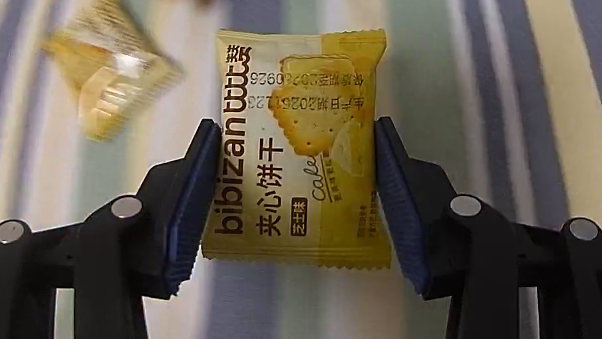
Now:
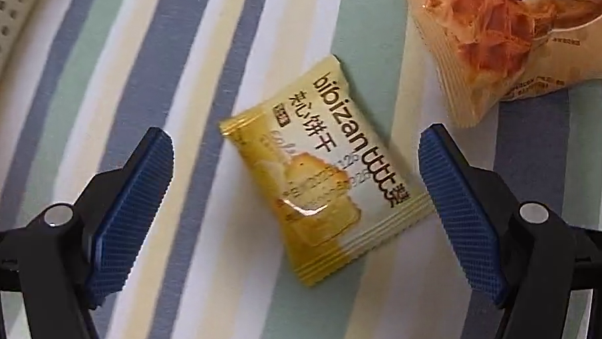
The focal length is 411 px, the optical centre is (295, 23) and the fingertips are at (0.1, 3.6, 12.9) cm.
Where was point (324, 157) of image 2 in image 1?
[97, 43]
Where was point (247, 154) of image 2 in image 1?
[57, 57]
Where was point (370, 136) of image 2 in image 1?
[128, 26]
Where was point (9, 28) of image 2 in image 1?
out of view
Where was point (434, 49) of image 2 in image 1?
out of view
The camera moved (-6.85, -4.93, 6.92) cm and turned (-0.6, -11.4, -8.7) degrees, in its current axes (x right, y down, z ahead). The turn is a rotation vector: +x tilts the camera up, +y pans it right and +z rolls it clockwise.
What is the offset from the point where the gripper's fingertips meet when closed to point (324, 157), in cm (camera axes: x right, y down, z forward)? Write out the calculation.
Match in image 1: (97, 43)
Lens distortion: large, but it has little effect on this depth
Corrected for the turn = (97, 43) rotated by (0.6, 11.4, 8.7) degrees = (189, 15)
Shift in y = 15 - 157 = -142 px
Pixels from centre = 15 - 23 = -8 px
Depth = (focal length * move down - pixels from centre * move ahead) / shift = (411 * (-4.93) - (-8) * 6.92) / (-142) = (-2026.23 - (-55.36)) / (-142) = -1970.87 / (-142) = 13.9 cm
Right of the camera ≈ 1.0 cm
Down from the camera ≈ 4.7 cm
Offset = (right, down, depth) - fingertips = (1.0, 4.7, 13.9) - (0.1, 3.6, 12.9) = (0.9, 1.1, 1.0) cm
If I closed now, would that point be between the fingertips? maybe
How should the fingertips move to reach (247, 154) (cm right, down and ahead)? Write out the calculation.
Match in image 1: (57, 57)
Lens distortion: large, but it has little effect on this depth
Corrected for the turn = (57, 57) rotated by (0.6, 11.4, 8.7) degrees = (154, 23)
Shift in y = 23 - 154 = -131 px
Pixels from centre = 23 - 23 = 0 px
Depth = (focal length * move down - pixels from centre * move ahead) / shift = (411 * (-4.93) - 0 * 6.92) / (-131) = (-2026.23 - 0) / (-131) = -2026.23 / (-131) = 15.5 cm
Right of the camera ≈ -1.9 cm
Down from the camera ≈ 5.1 cm
Offset = (right, down, depth) - fingertips = (-1.9, 5.1, 15.5) - (0.1, 3.6, 12.9) = (-2.0, 1.5, 2.6) cm
If I closed now, would that point be between the fingertips? no
